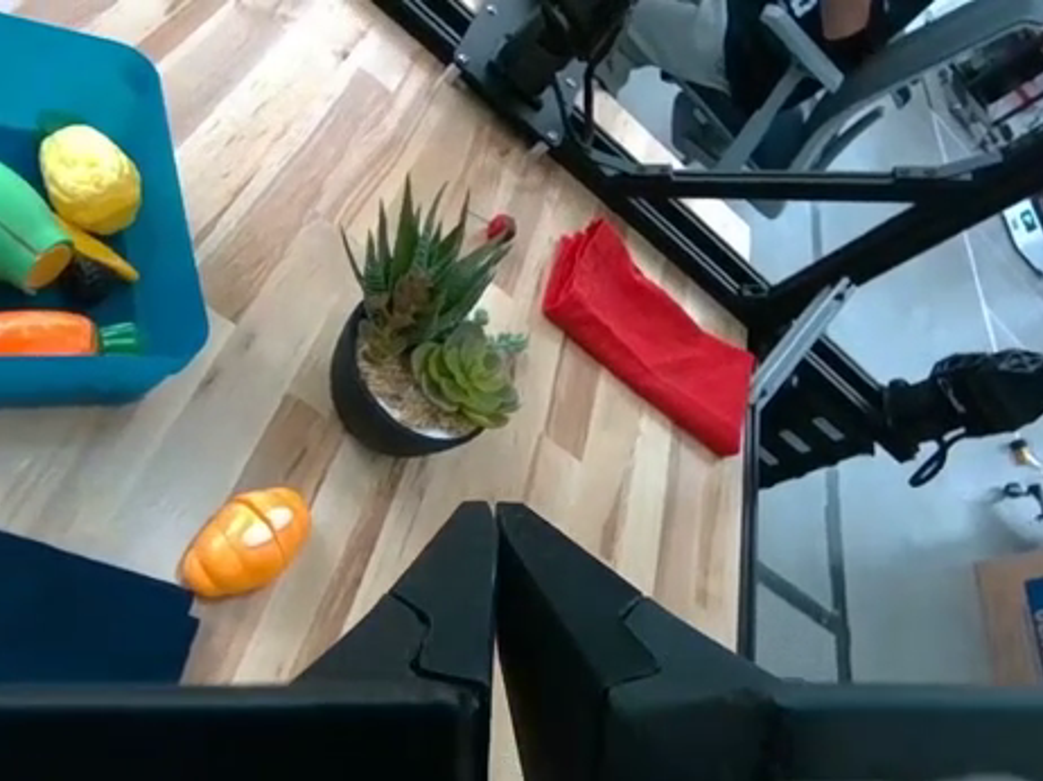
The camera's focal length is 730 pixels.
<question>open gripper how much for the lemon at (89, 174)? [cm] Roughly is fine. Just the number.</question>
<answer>4</answer>
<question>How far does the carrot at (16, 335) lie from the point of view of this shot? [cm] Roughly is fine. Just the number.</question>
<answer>32</answer>
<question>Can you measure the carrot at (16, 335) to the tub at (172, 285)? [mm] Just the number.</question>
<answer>75</answer>
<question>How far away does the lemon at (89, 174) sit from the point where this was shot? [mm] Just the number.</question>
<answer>362</answer>
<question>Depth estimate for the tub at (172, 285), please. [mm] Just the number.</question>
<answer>364</answer>
